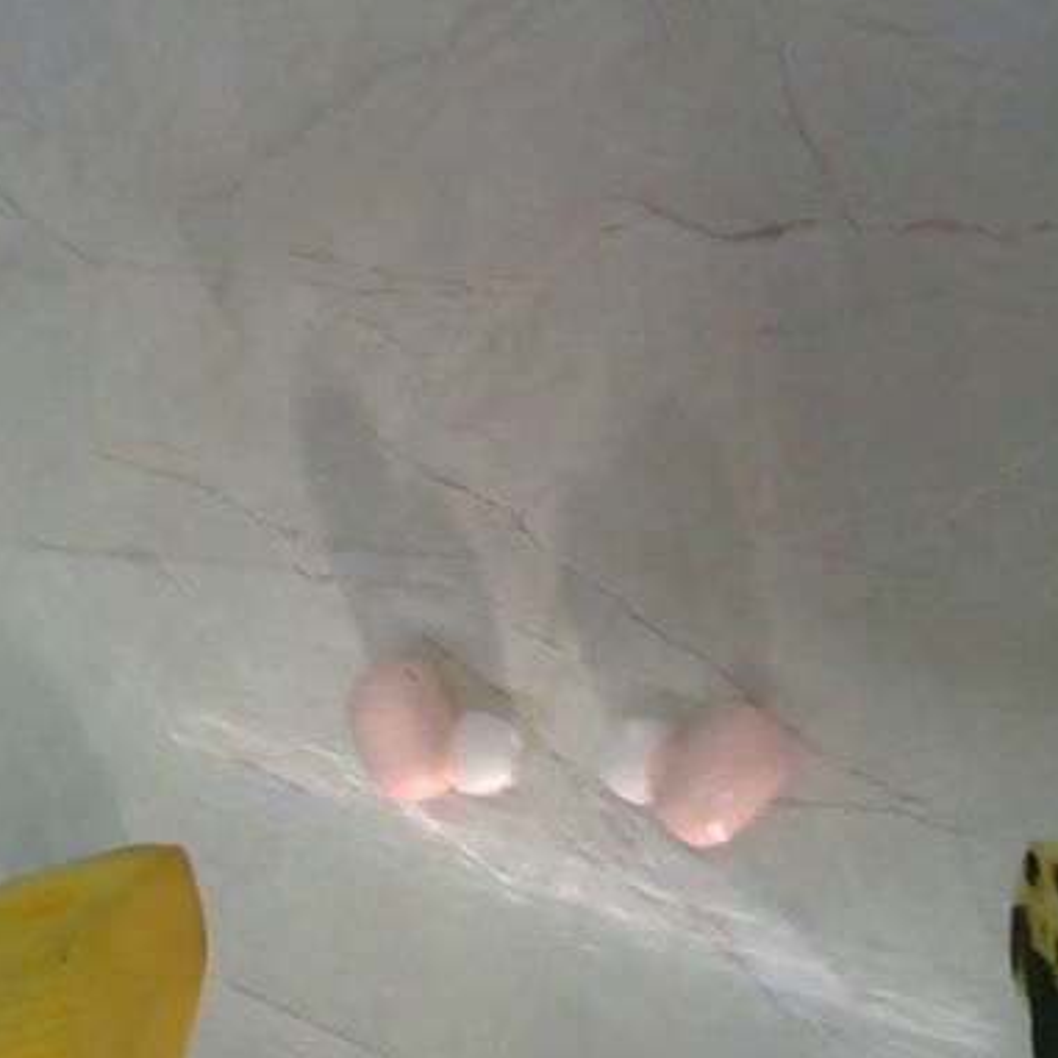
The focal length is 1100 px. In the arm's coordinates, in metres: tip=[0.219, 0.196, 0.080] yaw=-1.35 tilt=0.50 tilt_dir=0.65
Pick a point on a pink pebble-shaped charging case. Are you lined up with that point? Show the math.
Pink pebble-shaped charging case: at (715, 776)
Where the gripper would land: (703, 733)
Error right in the picture ≈ 0.002 m
Error up in the picture ≈ -0.005 m
Picture right, in the arm's axes = (cos(yaw), sin(yaw)) = (cos(-1.35), sin(-1.35)) = (0.219, -0.976)
Picture up, in the arm's axes = (-sin(yaw), cos(yaw)) = (0.976, 0.219)
Move = error right × picture right + error up × picture up = 0.002 × (0.219, -0.976) + (-0.005) × (0.976, 0.219) = (-0.004, -0.003) m
Target = tip + move = (0.219, 0.196) + (-0.004, -0.003) = (0.215, 0.193) m
Length of the move = √((-0.004)² + (-0.003)²) = 0.005 m
Lined up (within 0.02 m)? 0.005 < 0.02, so yes
